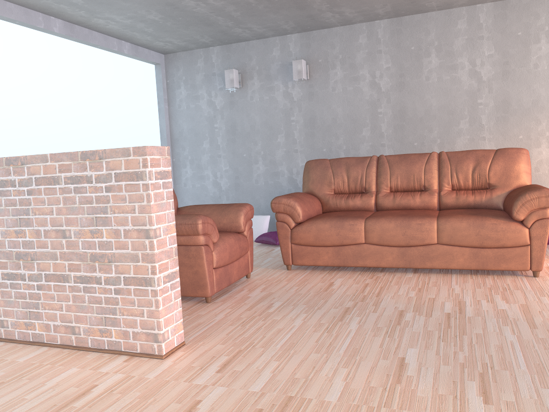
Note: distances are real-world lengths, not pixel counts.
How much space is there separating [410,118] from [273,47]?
1.87m

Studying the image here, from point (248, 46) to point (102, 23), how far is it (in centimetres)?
178

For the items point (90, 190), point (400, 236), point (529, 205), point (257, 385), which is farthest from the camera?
point (400, 236)

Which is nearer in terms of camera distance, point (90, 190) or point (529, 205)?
point (90, 190)

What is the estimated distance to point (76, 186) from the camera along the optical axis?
245cm

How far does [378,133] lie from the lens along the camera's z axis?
5.46 m

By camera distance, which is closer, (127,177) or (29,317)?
(127,177)

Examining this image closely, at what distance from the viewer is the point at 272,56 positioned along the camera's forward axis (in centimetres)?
581

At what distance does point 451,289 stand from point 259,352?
5.24ft

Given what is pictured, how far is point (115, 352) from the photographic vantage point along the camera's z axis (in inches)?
97.2

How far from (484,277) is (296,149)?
2.88 meters

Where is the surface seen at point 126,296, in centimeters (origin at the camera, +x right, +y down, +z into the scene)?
(-75, 46, 241)

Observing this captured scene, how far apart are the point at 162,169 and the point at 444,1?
381 cm

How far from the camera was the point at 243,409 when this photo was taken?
72.2 inches

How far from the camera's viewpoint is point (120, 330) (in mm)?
2448

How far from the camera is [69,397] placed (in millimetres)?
2015

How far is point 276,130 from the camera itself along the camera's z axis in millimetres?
5894

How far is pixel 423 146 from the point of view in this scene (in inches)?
209

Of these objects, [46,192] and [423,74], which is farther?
[423,74]

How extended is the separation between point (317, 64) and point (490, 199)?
2.62 metres

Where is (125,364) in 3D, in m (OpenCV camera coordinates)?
(-0.73, 0.78, 2.33)

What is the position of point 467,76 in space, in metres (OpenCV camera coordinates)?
(2.06, -1.37, 5.07)

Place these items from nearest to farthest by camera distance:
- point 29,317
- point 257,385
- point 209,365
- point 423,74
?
point 257,385 → point 209,365 → point 29,317 → point 423,74
